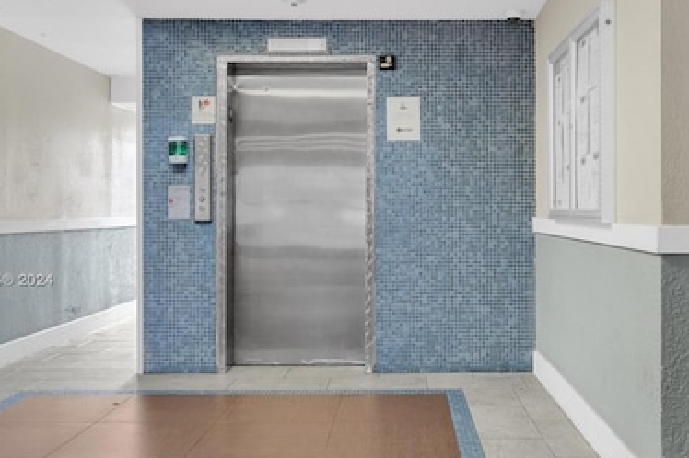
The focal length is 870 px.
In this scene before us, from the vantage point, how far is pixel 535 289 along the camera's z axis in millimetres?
6037

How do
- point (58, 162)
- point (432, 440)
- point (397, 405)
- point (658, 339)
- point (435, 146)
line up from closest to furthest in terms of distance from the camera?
point (658, 339) < point (432, 440) < point (397, 405) < point (435, 146) < point (58, 162)

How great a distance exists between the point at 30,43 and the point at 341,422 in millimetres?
4428

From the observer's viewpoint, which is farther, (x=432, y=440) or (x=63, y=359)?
(x=63, y=359)

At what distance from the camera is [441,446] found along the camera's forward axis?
13.5 feet

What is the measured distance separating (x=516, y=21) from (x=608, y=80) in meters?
2.42

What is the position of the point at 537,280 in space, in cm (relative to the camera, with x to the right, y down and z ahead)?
(134, 36, 598)

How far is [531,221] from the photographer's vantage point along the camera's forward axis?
6.04m

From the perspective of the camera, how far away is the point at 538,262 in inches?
232

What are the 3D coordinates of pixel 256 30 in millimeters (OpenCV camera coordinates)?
(-609, -1397, 6286)

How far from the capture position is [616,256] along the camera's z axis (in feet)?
12.3

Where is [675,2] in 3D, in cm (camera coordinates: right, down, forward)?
(119, -82, 311)

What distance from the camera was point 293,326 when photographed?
648 cm

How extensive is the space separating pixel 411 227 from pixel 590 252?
2036mm

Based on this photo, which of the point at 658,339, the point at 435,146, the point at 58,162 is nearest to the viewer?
the point at 658,339

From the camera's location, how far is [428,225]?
6.15 m

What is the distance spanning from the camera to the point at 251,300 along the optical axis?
6480 mm

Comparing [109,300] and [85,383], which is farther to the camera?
[109,300]

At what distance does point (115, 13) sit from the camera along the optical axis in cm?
625

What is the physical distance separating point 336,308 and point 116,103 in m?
4.16

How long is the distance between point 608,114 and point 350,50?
2757 millimetres

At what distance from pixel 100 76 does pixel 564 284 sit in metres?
5.78

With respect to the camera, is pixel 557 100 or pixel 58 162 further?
pixel 58 162
